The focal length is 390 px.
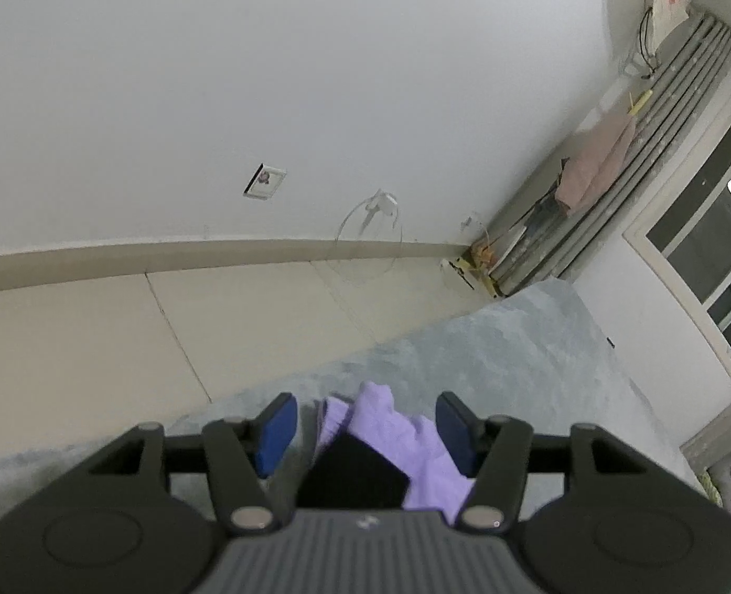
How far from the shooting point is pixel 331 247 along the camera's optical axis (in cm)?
140.1

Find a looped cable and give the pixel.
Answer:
(374, 222)

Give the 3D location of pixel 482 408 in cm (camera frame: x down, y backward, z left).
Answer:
(12.3, -40.8, -13.0)

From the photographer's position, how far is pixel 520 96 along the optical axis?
1.374 metres

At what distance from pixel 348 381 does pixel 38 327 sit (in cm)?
72.0

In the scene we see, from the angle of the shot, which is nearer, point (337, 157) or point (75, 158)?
point (75, 158)

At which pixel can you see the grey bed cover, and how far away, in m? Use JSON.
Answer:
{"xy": [516, 358], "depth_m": 0.566}

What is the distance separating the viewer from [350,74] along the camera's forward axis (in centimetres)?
84.6

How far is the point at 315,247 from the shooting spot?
1.334 metres

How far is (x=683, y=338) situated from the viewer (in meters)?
1.810

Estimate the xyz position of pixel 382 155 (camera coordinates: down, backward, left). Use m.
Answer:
(-0.447, -1.179, -0.052)

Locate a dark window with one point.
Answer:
(726, 254)

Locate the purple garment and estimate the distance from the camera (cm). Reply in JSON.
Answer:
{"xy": [400, 437], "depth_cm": 27.6}

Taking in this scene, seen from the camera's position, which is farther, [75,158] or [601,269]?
[601,269]

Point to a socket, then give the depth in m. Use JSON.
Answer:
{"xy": [265, 181], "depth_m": 0.963}

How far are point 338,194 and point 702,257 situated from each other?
232.8 cm

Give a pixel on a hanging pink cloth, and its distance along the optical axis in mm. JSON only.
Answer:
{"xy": [594, 164], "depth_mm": 1760}

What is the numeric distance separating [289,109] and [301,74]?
0.091 m

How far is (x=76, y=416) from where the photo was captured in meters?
0.558

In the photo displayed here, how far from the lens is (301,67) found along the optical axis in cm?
75.2

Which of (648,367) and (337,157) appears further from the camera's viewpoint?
(648,367)

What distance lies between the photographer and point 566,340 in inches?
33.87

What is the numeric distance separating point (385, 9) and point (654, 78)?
2.024m
